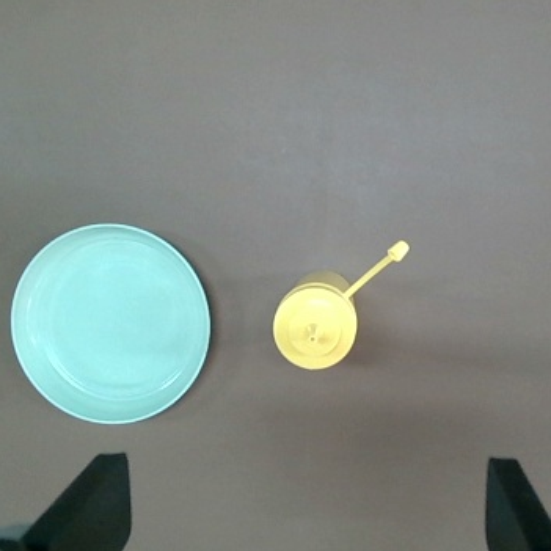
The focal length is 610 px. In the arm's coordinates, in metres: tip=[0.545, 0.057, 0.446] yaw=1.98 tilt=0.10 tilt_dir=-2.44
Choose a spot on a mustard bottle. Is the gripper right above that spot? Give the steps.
Mustard bottle: pixel (314, 324)
Spot straight below the gripper: (347, 327)
Offset right in the picture ≈ -0.024 m
Offset up in the picture ≈ 0.003 m
Picture right, in the arm's axes = (cos(yaw), sin(yaw)) = (cos(1.98), sin(1.98)) = (-0.398, 0.917)
Picture up, in the arm's axes = (-sin(yaw), cos(yaw)) = (-0.917, -0.398)
Move = offset right × picture right + offset up × picture up = -0.024 × (-0.398, 0.917) + 0.003 × (-0.917, -0.398) = (0.007, -0.023) m
Goal = tip + move = (0.545, 0.057) + (0.007, -0.023) = (0.552, 0.034) m
Distance to move = √(0.007² + (-0.023)²) = 0.024 m
Lined up (within 0.02 m)? 0.024 ≥ 0.02, so no
